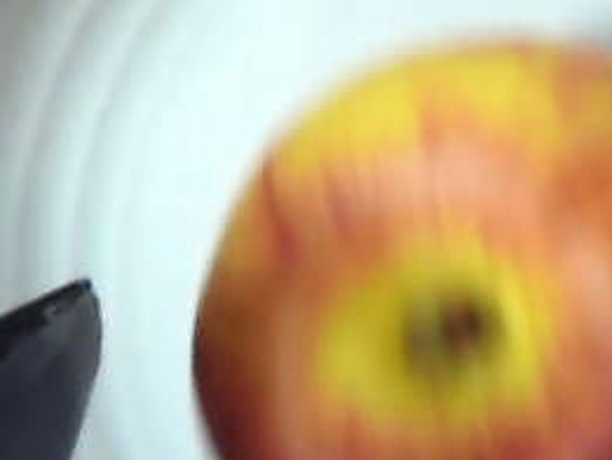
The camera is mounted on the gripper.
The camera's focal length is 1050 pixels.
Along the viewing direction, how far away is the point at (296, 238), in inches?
4.3 in
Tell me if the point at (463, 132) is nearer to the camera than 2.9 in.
no
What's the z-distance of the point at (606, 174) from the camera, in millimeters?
99 mm
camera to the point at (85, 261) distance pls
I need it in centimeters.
17.8 cm
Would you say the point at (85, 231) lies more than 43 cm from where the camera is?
no
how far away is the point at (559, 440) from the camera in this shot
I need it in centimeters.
10.0 cm
